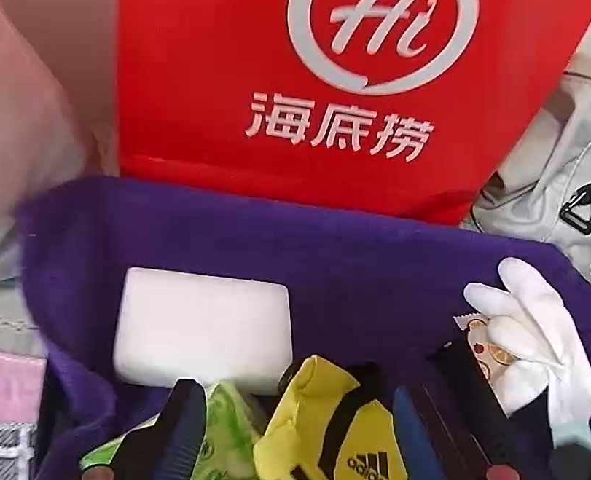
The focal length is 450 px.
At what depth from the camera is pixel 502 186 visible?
0.982ft

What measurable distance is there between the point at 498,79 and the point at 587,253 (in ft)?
0.627

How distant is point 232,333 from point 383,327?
0.100 meters

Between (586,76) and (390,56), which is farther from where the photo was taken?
(586,76)

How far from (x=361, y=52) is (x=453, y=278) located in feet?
0.549

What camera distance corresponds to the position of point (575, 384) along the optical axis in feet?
0.690

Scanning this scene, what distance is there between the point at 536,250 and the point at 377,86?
0.609ft

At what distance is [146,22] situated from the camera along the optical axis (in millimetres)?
169

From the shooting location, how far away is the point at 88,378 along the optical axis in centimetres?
16.5

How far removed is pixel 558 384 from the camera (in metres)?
0.218

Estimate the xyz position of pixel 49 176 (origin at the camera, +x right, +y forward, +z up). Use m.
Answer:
(-0.126, 0.205, 0.035)

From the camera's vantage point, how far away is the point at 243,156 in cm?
23.3

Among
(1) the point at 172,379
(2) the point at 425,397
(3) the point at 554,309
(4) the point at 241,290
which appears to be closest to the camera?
(2) the point at 425,397

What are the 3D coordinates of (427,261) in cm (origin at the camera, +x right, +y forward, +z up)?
(8.5, 28.1, -1.3)

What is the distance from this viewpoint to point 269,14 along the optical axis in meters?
0.172

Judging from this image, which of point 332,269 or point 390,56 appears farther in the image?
point 332,269

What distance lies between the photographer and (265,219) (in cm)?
24.9

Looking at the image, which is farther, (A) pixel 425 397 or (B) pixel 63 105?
(B) pixel 63 105

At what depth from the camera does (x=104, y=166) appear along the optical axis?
0.240 m

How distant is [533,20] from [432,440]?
0.195 meters

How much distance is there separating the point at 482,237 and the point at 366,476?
18.4cm

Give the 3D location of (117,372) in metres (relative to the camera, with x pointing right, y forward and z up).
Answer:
(-0.078, 0.179, -0.057)

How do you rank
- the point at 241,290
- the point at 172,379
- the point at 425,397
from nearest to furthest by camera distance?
the point at 425,397 < the point at 172,379 < the point at 241,290
